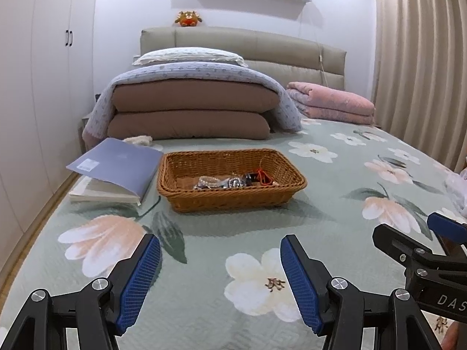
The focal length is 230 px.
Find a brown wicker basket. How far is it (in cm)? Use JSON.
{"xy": [180, 169], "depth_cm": 54.3}
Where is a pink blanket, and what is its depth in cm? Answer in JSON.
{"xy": [308, 94], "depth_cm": 140.6}
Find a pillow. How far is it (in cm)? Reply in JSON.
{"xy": [184, 53], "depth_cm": 125.9}
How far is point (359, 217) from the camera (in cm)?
43.2
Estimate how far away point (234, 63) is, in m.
1.304
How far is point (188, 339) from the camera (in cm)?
21.2
